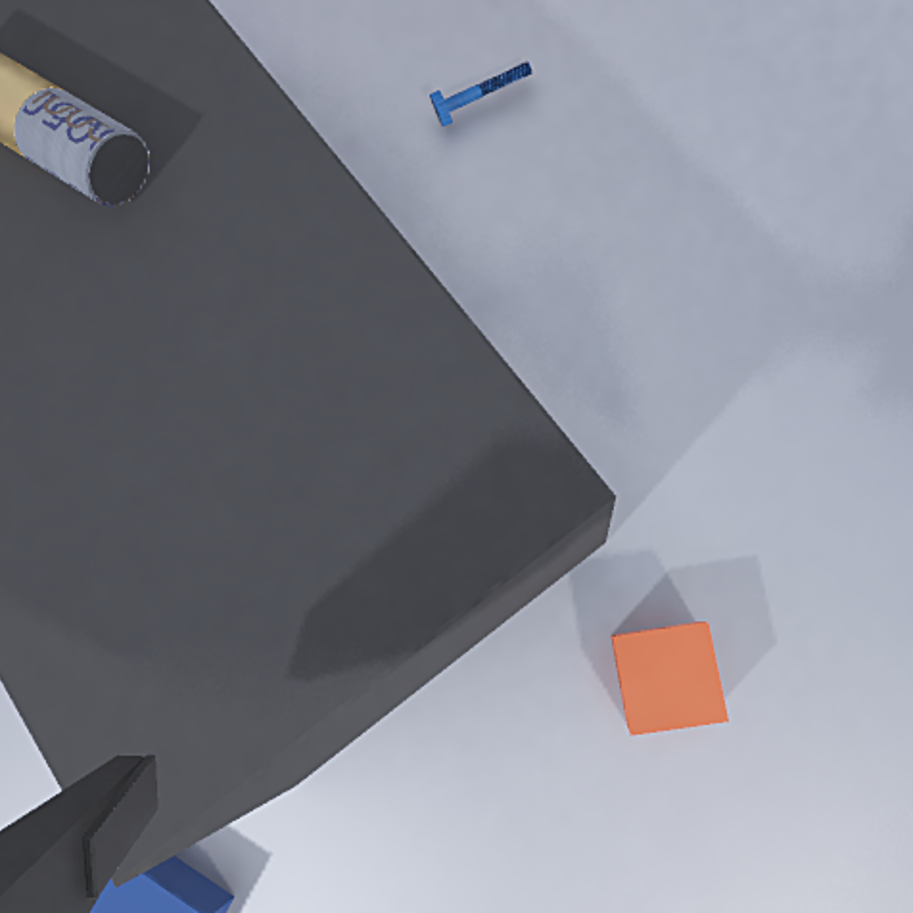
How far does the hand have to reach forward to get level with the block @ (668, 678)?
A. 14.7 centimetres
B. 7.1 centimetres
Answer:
B
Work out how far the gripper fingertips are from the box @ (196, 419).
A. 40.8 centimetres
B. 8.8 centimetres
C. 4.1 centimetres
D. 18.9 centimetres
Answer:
B
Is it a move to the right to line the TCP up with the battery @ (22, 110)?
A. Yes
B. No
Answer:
B
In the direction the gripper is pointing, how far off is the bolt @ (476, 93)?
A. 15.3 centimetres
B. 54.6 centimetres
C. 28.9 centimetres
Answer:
A
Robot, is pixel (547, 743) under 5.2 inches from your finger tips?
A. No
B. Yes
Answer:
B
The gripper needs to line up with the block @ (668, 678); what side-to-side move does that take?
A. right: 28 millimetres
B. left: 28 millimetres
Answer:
A
